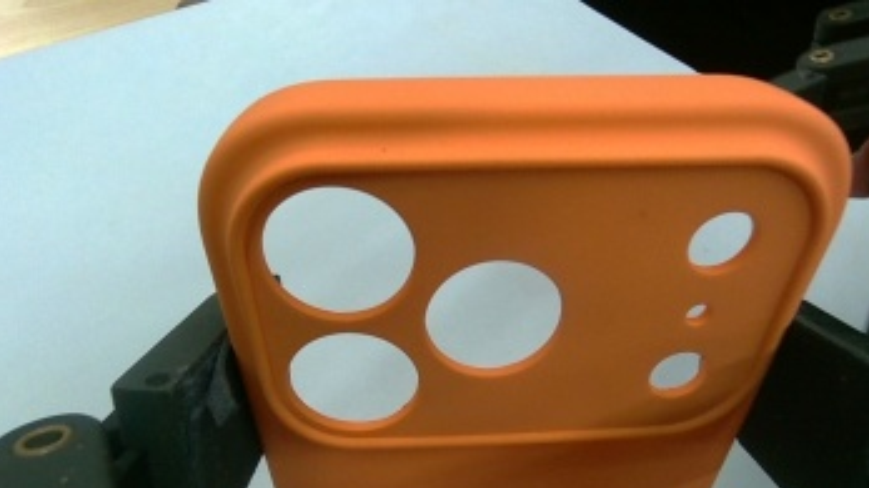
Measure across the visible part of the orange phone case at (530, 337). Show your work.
True size: about 7.1 cm
Endpoints: (231, 337), (780, 337)
Size in the image = 780 - 231 = 549 px
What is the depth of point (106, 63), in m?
0.30
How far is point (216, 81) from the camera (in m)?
0.31
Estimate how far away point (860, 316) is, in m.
0.30
